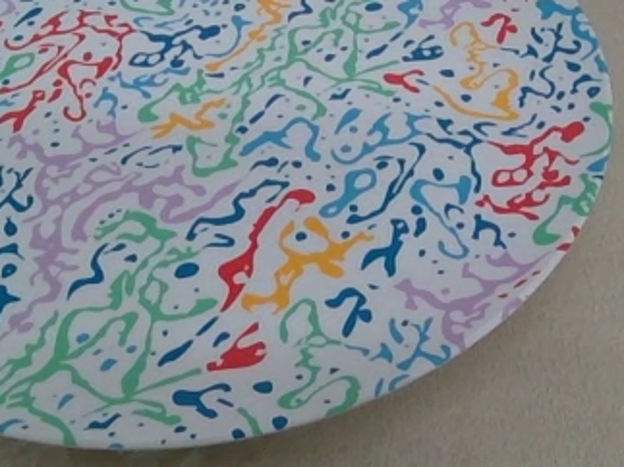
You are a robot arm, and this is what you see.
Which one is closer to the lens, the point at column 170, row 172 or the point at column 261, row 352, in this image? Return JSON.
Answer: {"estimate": "point at column 261, row 352"}
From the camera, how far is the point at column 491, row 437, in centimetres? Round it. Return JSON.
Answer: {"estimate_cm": 17}
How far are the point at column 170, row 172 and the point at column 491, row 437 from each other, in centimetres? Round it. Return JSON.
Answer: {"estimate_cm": 11}
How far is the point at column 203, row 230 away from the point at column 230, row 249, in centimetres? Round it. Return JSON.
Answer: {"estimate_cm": 1}
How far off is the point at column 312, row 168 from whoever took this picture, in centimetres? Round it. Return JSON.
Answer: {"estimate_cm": 21}
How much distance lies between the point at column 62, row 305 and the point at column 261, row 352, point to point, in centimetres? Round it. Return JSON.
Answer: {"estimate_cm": 5}
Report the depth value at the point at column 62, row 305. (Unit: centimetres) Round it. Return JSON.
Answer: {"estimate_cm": 19}
